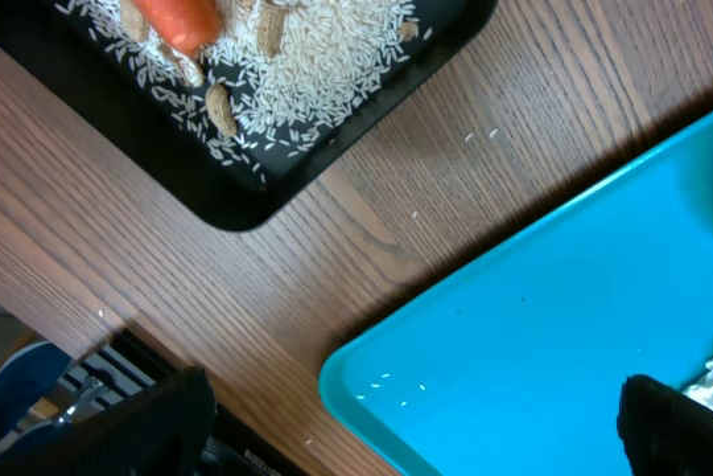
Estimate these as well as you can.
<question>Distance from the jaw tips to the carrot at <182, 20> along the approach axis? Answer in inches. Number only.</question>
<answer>5.4</answer>
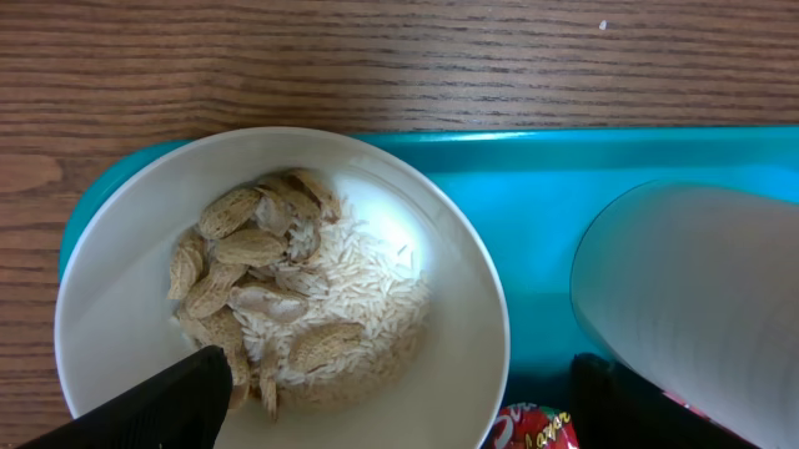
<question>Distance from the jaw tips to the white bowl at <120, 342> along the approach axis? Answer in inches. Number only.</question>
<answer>0.9</answer>
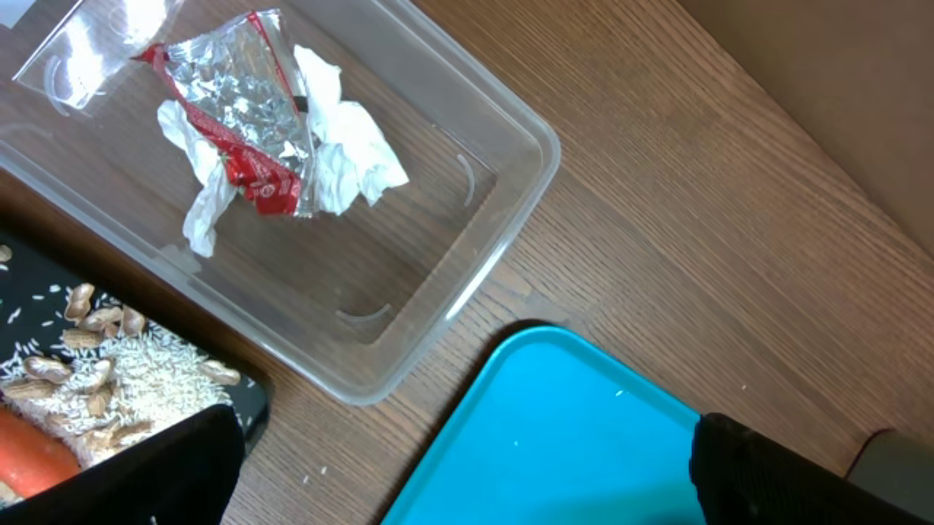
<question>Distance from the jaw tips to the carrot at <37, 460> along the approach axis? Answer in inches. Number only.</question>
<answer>5.2</answer>
